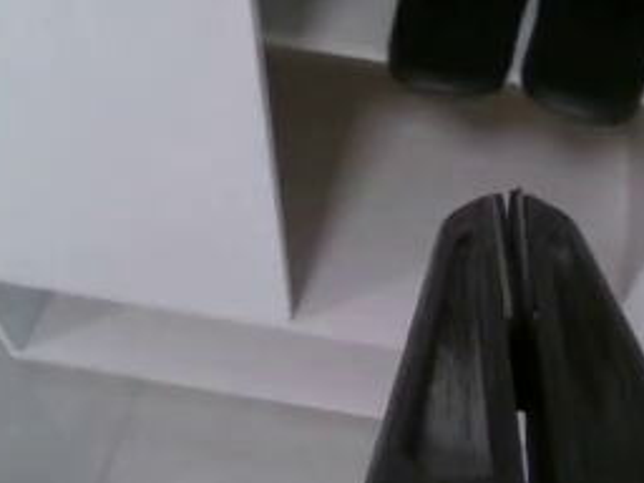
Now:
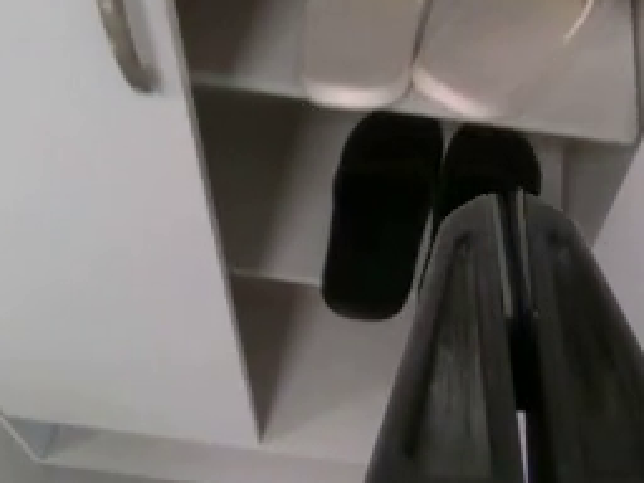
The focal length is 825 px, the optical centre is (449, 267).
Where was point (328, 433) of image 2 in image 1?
[367, 316]
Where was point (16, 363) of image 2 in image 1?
out of view
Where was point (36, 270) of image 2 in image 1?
out of view
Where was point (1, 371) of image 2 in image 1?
out of view
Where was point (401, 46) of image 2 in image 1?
out of view
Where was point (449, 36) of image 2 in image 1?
out of view
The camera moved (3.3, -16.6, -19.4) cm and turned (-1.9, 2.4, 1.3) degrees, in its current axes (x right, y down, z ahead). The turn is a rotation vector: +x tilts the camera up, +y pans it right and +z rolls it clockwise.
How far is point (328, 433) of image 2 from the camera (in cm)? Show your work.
In image 1: (367, 316)
Lens distortion: small
Corrected for the turn = (367, 316) rotated by (1.9, -2.4, -1.3) degrees = (333, 291)
Shift in y = 291 - 433 = -142 px
Pixels from centre = 291 - 267 = 24 px
Depth = (focal length * move down - pixels from centre * move ahead) / shift = (825 * (-16.6) - 24 * (-19.4)) / (-142) = (-13695 - (-465.6)) / (-142) = -13229.4 / (-142) = 93.2 cm
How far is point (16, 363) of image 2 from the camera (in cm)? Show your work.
In image 1: out of view, so can't triangulate
Depth: about 75.4 cm
